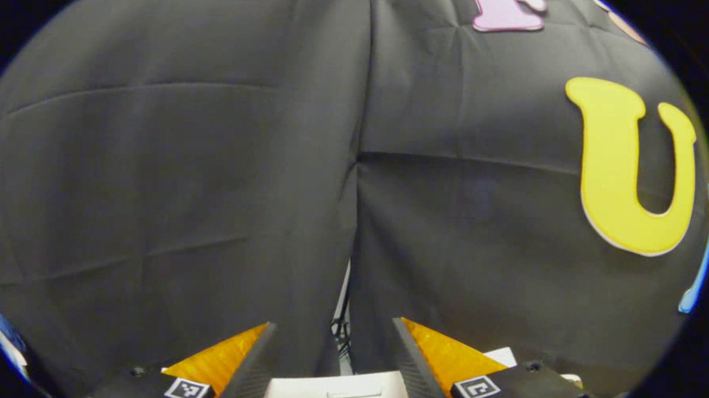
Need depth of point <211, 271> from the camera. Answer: Looking through the camera, point <211, 271> is about 470mm away.
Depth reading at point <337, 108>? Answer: By my estimate, point <337, 108> is 584mm from the camera.
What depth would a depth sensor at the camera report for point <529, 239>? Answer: Point <529, 239> has a depth from the camera of 384mm.
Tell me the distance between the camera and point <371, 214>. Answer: Point <371, 214> appears at a camera distance of 637mm.
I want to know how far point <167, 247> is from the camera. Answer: The distance from the camera to point <167, 247> comes out to 409mm.
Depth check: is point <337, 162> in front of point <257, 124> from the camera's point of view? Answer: no
